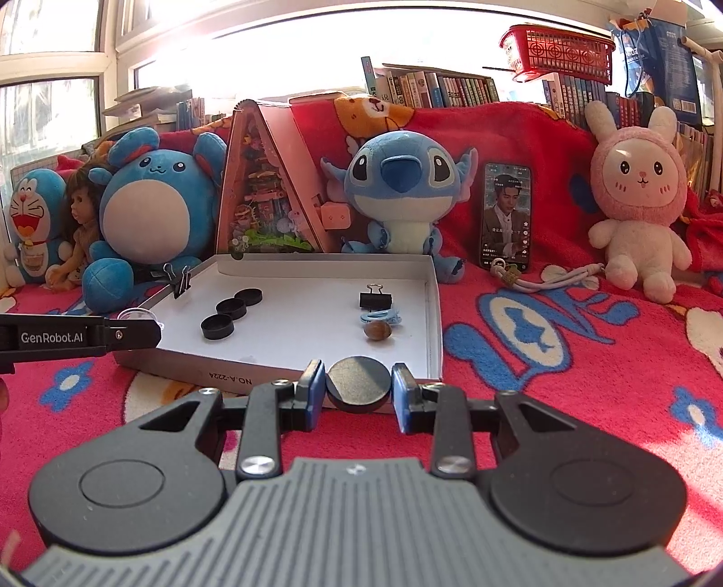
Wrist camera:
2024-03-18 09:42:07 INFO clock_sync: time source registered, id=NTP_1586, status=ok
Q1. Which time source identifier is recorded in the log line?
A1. NTP_1586

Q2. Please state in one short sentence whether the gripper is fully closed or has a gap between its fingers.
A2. The gripper is partly open, with a gap between its fingers.

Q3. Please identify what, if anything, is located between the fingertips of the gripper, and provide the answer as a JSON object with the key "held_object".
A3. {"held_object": "dark round disc"}

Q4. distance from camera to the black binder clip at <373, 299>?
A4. The camera is 35.4 centimeters from the black binder clip at <373, 299>.

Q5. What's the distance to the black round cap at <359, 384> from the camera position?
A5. Depth: 12.9 centimeters.

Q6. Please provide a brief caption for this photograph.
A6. Robot gripper before a white tray and plush toys

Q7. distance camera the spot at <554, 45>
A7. Around 38.9 centimeters.

